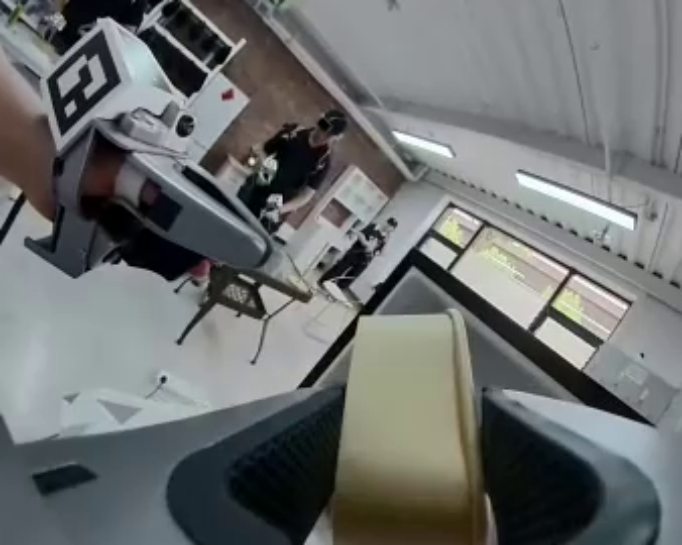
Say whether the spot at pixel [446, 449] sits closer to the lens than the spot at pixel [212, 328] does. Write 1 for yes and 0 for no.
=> 1
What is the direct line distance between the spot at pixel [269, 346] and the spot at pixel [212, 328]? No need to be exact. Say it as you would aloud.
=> forty-five centimetres
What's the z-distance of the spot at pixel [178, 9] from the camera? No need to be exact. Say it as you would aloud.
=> two hundred sixty-two centimetres
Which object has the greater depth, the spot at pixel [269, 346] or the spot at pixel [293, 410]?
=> the spot at pixel [269, 346]
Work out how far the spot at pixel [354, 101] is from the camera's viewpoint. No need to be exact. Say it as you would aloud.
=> three hundred ninety-three centimetres
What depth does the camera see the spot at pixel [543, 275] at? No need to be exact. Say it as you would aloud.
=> three hundred thirty-four centimetres
